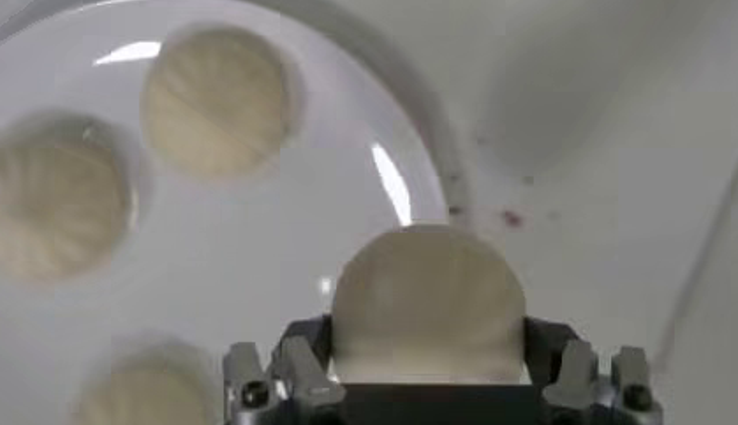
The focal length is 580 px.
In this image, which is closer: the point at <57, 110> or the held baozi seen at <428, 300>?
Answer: held baozi seen at <428, 300>
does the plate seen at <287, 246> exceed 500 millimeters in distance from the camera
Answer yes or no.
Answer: No.
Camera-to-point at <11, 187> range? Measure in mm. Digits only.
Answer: 363
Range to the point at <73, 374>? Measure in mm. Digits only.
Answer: 390
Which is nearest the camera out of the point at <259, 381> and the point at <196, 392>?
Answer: point at <259, 381>
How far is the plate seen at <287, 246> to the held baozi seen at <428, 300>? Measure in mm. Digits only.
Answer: 195
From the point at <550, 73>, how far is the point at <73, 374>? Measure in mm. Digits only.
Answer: 383
